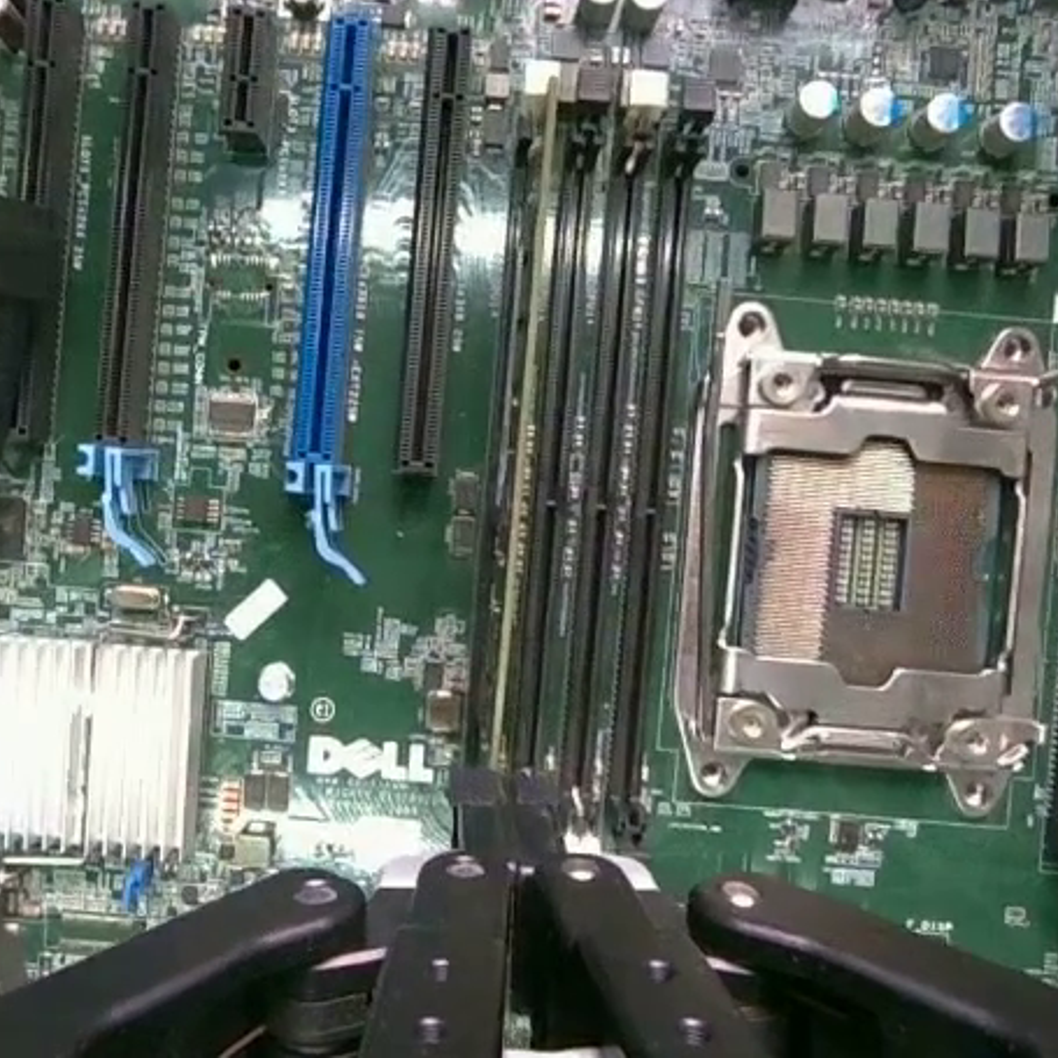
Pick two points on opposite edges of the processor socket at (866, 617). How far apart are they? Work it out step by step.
Actual span ≈ 8.4 cm
Opposite edges: (856, 764), (885, 359)
Span in pixels = sqrt((885 - 856)^2 + (764 - 359)^2) = 406 px
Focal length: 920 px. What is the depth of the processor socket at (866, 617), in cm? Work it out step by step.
Depth = focal length * actual span / span in pixels = 920 * 8.4 / 406 = 19.0 cm
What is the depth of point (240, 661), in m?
0.192
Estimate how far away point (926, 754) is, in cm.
18.8
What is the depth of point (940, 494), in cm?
19.0
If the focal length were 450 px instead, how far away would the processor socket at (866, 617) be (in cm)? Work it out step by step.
Depth = focal length * actual span / span in pixels = 450 * 8.4 / 406 = 9.3 cm
